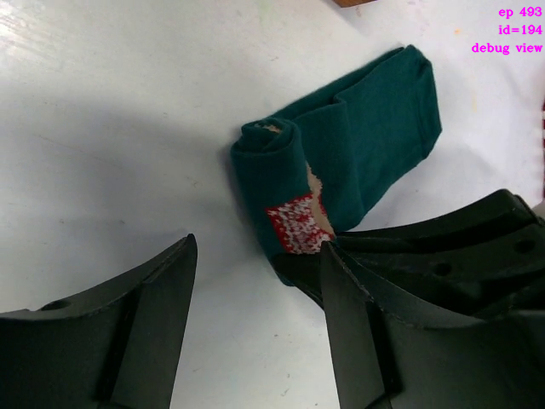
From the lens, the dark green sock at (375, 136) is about 21.5 cm away.
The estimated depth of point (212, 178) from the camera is 16.1 cm.
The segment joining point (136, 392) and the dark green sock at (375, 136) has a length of 19.0 cm.
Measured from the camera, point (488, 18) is 26.3 cm away.
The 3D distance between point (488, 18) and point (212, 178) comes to 26.3 cm.
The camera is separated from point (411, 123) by 23.4 cm.
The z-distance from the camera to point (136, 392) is 8.4 cm.
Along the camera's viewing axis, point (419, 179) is 26.9 cm out.
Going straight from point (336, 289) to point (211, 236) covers 7.9 cm.
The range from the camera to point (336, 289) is 11.1 cm.
